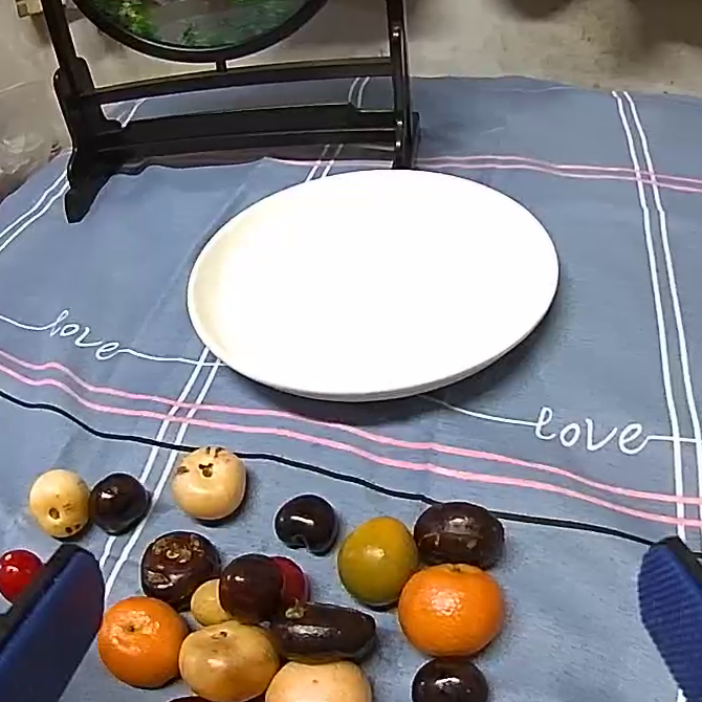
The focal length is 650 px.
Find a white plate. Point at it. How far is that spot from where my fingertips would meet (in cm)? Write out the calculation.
Where the fingertips would meet: at (380, 540), depth ≈ 12.9 cm
White plate: at (362, 286), depth ≈ 46.5 cm
Forward = object depth - fingertip depth = 46.5 - 12.9 = 33.6 cm
Right of the fingertips ≈ -1.1 cm
Down from the fingertips ≈ -9.2 cm
Straight-line distance = √(forward² + right² + down²) = √(33.6² + (-1.1)² + (-9.2)²) = 34.9 cm
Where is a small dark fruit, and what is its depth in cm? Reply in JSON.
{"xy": [448, 687], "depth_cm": 24.4}
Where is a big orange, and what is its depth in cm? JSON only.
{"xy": [448, 602], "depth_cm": 25.8}
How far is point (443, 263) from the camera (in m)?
0.473
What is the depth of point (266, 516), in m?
0.343
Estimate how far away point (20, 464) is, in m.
0.374
